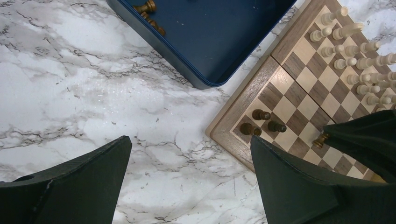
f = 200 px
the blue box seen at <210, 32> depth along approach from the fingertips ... 19 centimetres
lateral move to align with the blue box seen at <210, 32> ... Right by 2 centimetres
